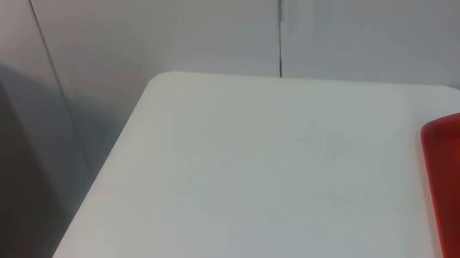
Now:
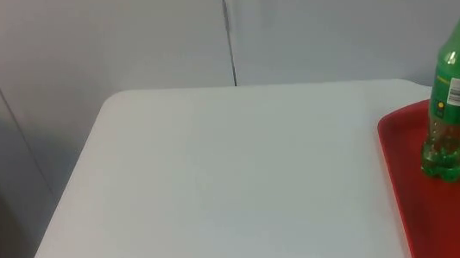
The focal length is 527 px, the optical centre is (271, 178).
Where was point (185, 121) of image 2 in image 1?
[227, 107]
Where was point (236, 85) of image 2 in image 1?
[281, 77]
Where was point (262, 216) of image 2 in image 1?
[296, 209]
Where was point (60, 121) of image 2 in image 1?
[106, 96]
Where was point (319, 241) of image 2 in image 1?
[351, 240]
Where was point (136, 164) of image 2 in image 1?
[177, 145]
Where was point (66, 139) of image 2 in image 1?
[110, 114]
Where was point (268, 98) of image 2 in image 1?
[312, 93]
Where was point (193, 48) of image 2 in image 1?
[243, 36]
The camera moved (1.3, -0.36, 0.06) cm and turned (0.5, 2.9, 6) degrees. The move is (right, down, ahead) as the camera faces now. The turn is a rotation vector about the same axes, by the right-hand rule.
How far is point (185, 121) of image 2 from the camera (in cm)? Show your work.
Match in image 1: (227, 107)
Lens distortion: small
Corrected for the turn = (227, 107) rotated by (-0.5, -2.9, -6) degrees = (193, 118)
Disparity in x = 193 - 185 = 8 px, too small to triangulate
Depth: about 80.5 cm
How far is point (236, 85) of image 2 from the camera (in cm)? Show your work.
Match in image 1: (281, 77)
Lens distortion: small
Corrected for the turn = (281, 77) rotated by (-0.5, -2.9, -6) degrees = (244, 83)
Disparity in x = 244 - 236 = 8 px, too small to triangulate
Depth: about 86.4 cm
